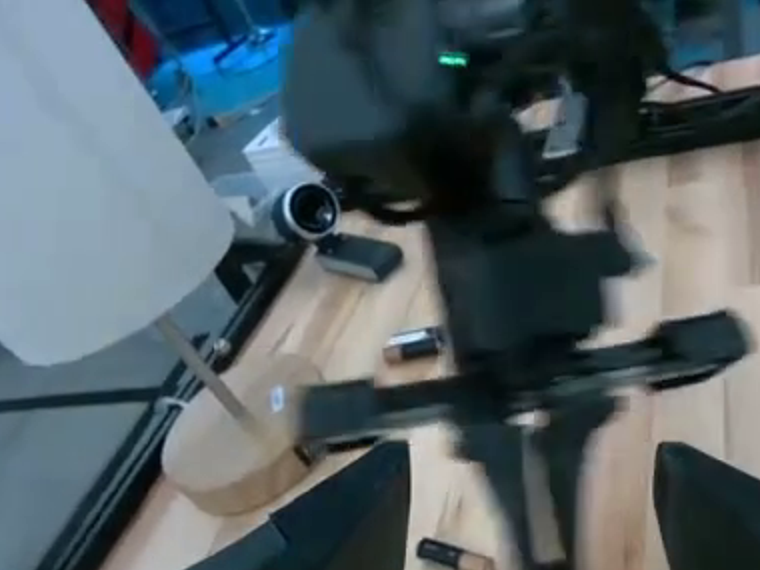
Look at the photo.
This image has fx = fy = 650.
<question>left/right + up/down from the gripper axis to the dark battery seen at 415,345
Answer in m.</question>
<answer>The gripper should go 0.06 m left and 0.11 m down.</answer>
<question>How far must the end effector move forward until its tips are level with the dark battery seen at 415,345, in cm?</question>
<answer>Around 41 cm forward.</answer>
